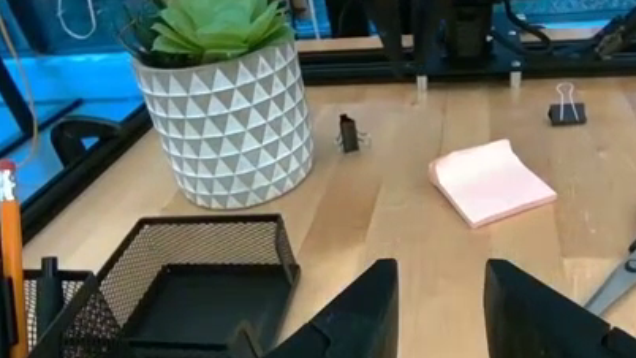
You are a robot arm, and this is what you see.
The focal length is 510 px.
### Left or right: where is the orange pencil at x=11, y=262 relative to the jaws?
left

### how far ahead of the gripper tips is the orange pencil at x=11, y=262 along its axis
105mm

